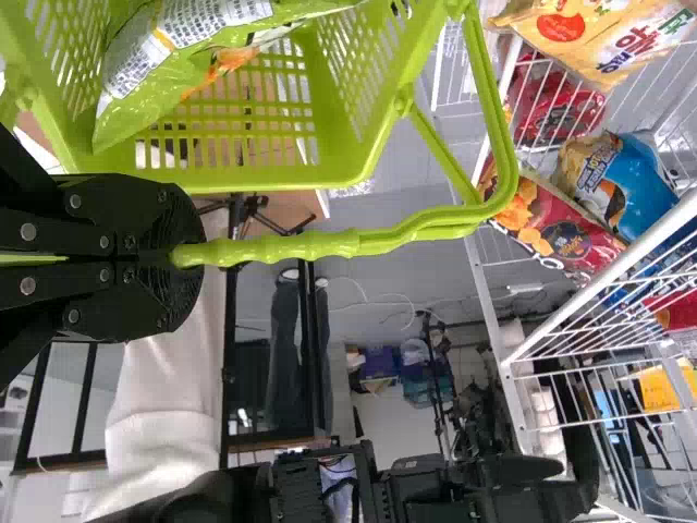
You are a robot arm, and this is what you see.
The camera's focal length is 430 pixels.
Q: Need depth of the surface at (313, 490) from the camera. [metres]
A: 0.368m
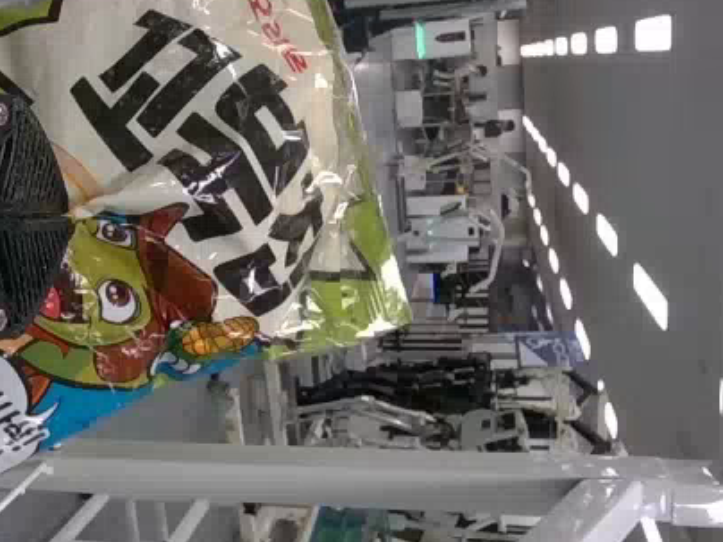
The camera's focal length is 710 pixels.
Q: Need depth of the green chip bag at pixel (208, 110) from the camera. [metres]
A: 0.212m
